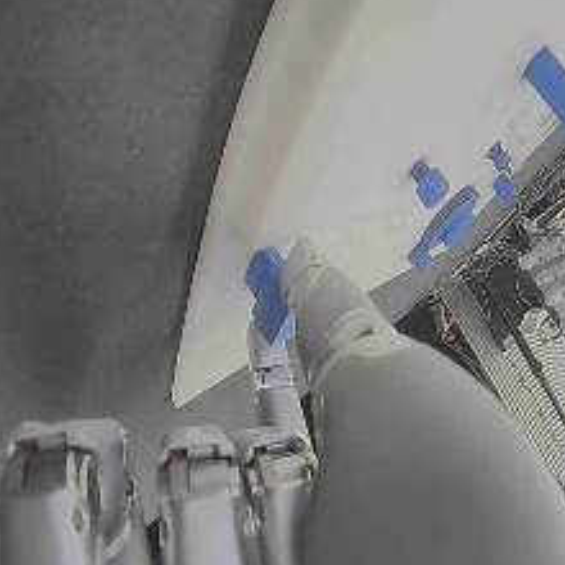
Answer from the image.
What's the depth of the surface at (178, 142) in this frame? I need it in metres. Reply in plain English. The depth is 0.092 metres.
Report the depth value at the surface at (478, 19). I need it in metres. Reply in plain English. I'd estimate 0.087 metres.
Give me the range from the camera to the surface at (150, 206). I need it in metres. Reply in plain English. 0.101 metres from the camera.
